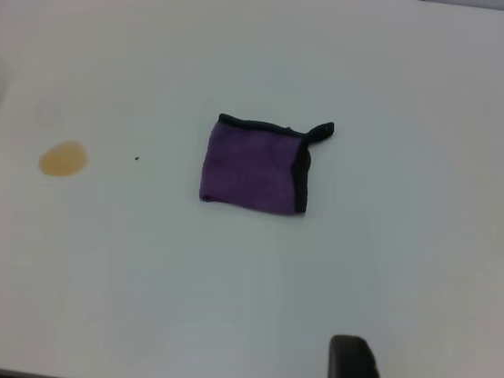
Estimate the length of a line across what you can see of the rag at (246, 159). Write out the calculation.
Actual size ≈ 11.0 cm
Endpoints: (207, 153), (308, 169)
Apparent size = sqrt((308 - 207)^2 + (169 - 153)^2) = 102 px
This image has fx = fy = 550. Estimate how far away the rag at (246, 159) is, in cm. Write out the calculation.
Depth = focal length * actual size / apparent size = 550 * 11.0 / 102 = 59.3 cm
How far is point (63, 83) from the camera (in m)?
0.66
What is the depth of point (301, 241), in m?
0.55
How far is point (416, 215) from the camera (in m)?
0.57
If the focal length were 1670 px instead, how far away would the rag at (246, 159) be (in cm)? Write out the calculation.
Depth = focal length * actual size / apparent size = 1670 * 11.0 / 102 = 180.1 cm
